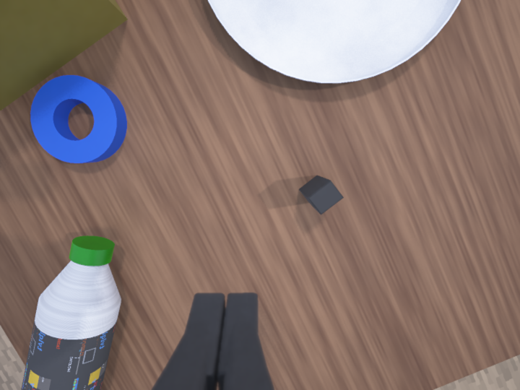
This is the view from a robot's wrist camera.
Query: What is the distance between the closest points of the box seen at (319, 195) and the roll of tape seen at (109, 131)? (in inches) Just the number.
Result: 6.0
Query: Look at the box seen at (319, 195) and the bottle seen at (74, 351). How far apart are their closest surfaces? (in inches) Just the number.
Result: 6.1
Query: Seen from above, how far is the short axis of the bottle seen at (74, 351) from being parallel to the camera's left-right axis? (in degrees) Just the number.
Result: 13
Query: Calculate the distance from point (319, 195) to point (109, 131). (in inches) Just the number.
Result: 6.7
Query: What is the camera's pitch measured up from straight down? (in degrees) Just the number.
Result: 7
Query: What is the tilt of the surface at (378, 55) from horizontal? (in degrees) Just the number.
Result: 23
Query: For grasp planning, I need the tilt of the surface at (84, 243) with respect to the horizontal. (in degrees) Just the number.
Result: 90
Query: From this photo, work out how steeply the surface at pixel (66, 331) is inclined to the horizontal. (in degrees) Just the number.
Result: 13
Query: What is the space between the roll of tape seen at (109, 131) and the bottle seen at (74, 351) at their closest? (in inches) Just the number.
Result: 2.3
